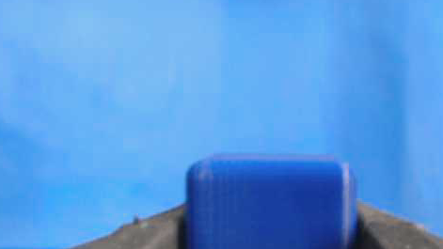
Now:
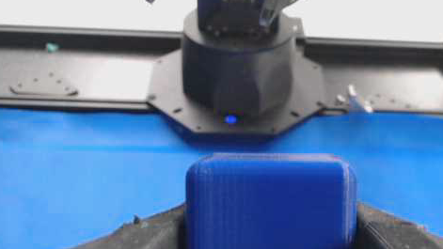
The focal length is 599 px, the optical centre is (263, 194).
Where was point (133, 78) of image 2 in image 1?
out of view
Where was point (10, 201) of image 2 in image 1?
out of view
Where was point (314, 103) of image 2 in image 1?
out of view
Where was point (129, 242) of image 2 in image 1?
on the gripper
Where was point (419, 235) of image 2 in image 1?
on the gripper
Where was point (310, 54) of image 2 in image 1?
out of view
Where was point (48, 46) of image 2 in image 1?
out of view
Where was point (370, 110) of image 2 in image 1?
out of view
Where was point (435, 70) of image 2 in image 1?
out of view
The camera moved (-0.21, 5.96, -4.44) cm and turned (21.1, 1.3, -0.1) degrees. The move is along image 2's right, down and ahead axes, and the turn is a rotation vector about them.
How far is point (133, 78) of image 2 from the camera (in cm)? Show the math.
Match in image 1: out of view, so can't triangulate
Estimated depth ≈ 73.9 cm
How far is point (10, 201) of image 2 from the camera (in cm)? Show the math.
Match in image 1: out of view, so can't triangulate
Estimated depth ≈ 56.6 cm
